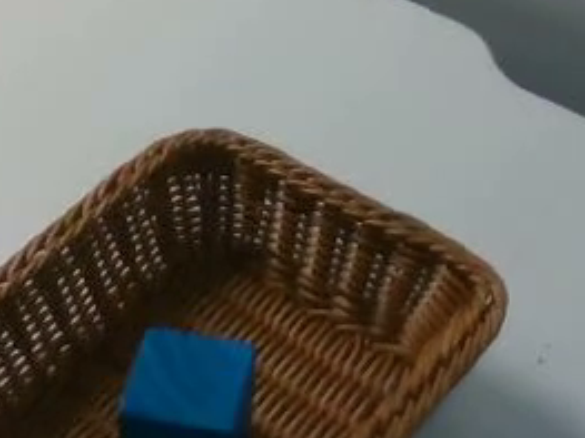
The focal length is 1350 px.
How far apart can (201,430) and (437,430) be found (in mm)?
135

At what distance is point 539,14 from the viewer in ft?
2.839

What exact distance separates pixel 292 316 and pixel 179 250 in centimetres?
6.8

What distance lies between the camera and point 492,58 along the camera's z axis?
2.766 ft

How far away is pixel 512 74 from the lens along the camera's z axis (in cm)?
90.3

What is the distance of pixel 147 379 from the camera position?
569 mm

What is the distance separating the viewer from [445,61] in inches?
33.00

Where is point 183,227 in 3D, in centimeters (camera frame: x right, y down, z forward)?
(-5.5, 0.4, 68.7)

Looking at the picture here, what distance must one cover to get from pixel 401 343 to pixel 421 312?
0.070 feet

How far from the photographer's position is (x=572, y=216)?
0.745m

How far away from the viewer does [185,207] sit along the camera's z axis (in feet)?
2.248

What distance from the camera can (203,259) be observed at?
27.33 inches

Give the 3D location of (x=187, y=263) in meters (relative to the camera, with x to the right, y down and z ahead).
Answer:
(-0.053, 0.023, 0.690)

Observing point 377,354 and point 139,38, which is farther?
point 139,38

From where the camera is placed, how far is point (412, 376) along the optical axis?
0.579 meters

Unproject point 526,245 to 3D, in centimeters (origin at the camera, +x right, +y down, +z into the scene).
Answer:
(12.1, 1.5, 72.7)

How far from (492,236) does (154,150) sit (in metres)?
0.188

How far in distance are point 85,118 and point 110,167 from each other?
46mm
